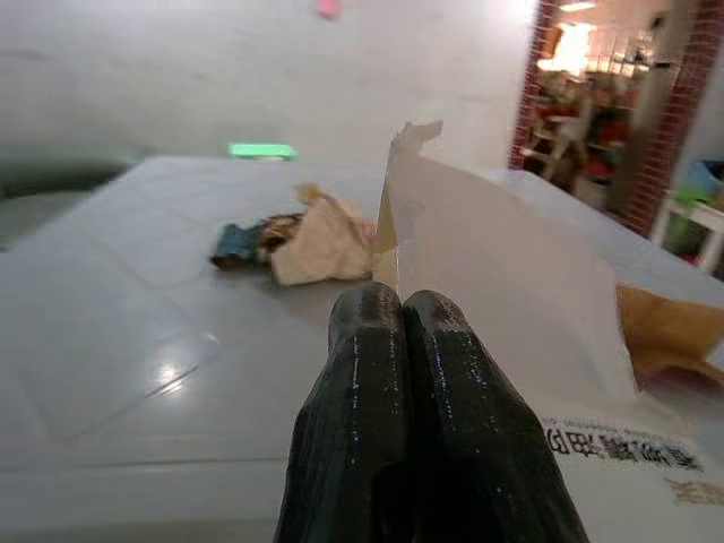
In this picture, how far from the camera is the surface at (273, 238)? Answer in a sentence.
From where the picture was taken, the surface at (273, 238) is about 418 millimeters away.
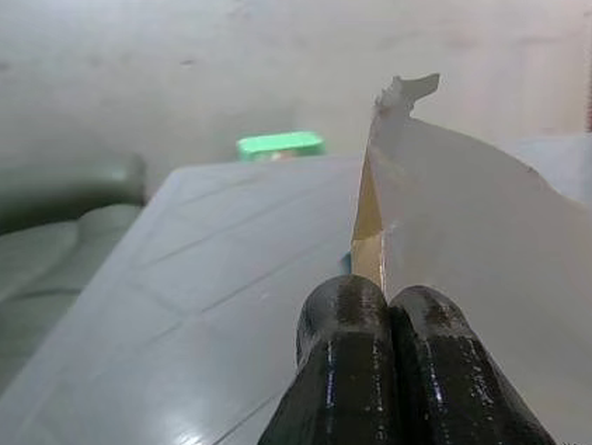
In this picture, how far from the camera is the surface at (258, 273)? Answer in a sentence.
From where the picture was taken, the surface at (258, 273) is about 469 millimeters away.
